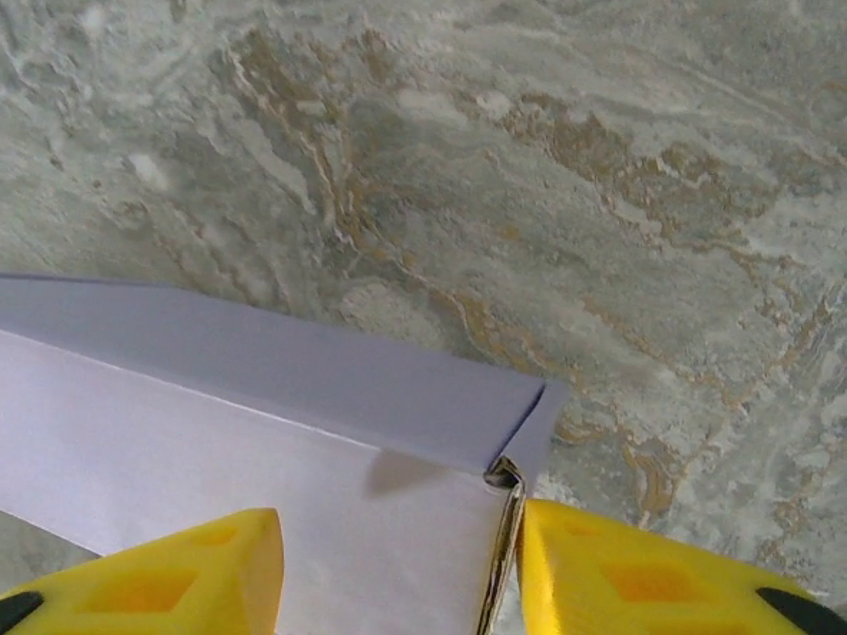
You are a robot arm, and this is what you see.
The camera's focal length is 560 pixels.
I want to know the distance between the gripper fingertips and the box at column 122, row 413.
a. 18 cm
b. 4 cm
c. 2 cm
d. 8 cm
d
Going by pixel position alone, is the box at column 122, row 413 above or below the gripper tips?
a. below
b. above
b
